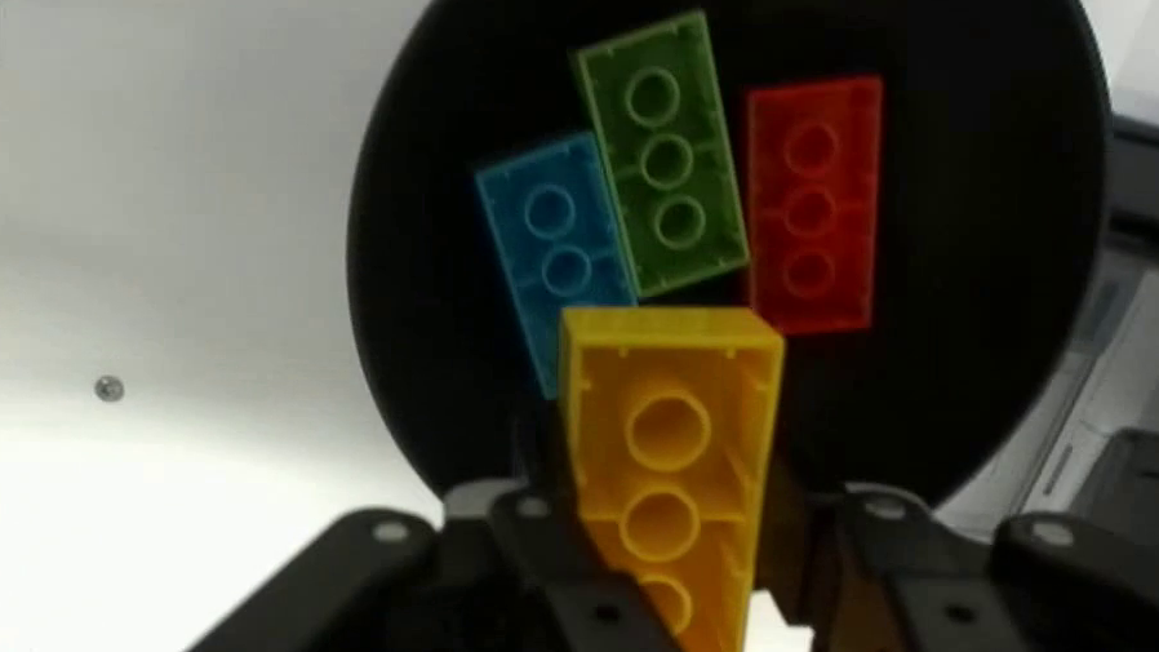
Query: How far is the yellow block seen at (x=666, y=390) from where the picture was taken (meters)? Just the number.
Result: 0.149
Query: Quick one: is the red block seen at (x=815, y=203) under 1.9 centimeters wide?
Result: no
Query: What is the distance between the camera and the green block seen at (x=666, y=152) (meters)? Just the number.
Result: 0.229
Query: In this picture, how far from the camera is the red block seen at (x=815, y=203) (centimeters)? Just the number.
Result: 23.2
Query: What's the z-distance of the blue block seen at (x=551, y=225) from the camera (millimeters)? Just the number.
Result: 228
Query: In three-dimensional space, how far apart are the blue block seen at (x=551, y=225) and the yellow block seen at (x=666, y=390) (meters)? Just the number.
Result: 0.091
